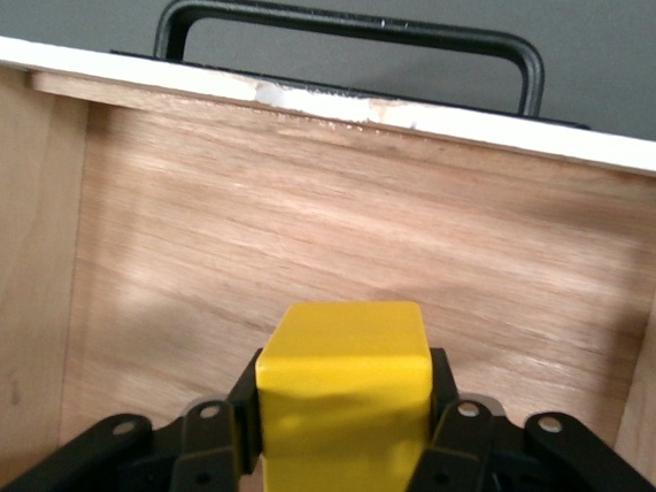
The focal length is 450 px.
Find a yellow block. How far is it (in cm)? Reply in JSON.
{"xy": [342, 370], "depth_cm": 12.4}
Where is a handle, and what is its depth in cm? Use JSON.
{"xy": [190, 8], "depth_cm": 18.9}
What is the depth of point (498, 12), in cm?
29.2
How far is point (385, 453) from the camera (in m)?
0.128
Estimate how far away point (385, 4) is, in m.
0.304
